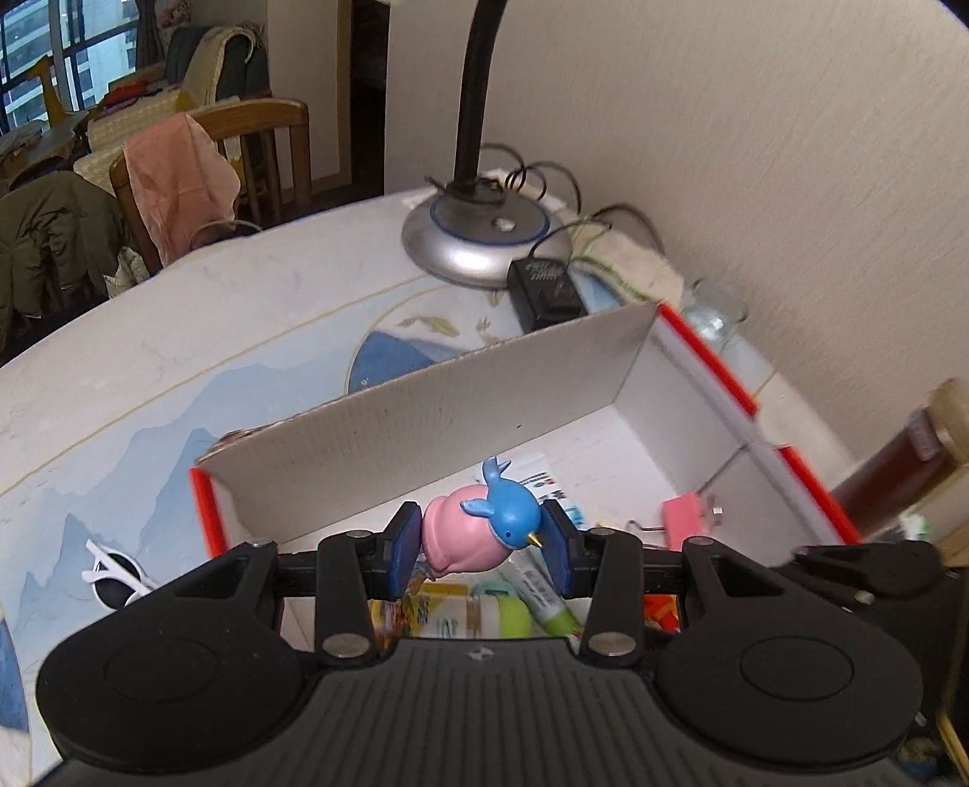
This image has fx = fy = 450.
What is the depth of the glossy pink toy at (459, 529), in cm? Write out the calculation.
Actual size ≈ 2.5 cm
Opposite edges: (447, 496), (475, 571)
Size in the image = √((475 - 447)² + (571 - 496)²) = 80 px
Distance from the camera = focal length × actual size / size in the image = 450 × 2.5 / 80 = 14.1 cm
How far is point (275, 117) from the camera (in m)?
0.76
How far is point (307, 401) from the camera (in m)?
0.33
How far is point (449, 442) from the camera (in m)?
0.27
